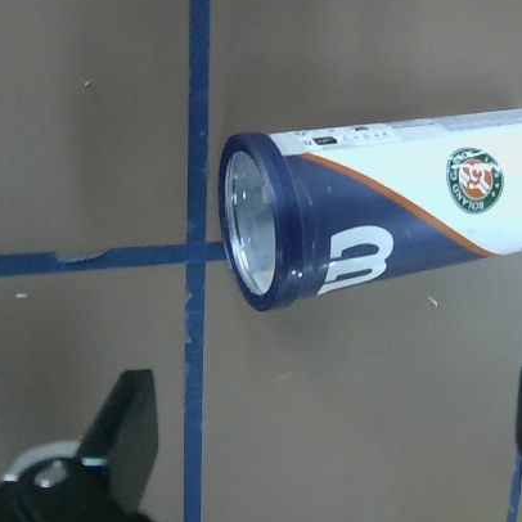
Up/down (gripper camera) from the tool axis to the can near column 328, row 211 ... Up
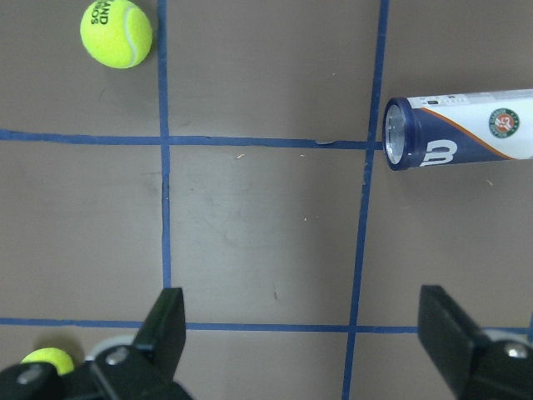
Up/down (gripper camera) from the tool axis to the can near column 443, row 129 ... Up
